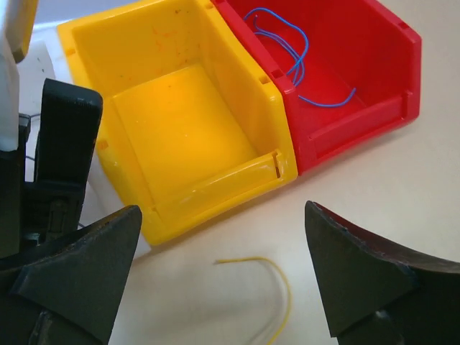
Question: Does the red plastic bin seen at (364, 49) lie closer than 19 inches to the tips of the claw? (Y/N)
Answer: Y

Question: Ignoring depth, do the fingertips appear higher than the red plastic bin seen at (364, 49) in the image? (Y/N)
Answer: N

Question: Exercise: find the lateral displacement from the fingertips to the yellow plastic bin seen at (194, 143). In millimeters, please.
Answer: 28 millimeters left

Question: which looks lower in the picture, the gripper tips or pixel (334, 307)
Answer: pixel (334, 307)

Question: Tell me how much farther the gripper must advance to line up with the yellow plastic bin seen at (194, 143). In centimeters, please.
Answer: 10.7 centimeters

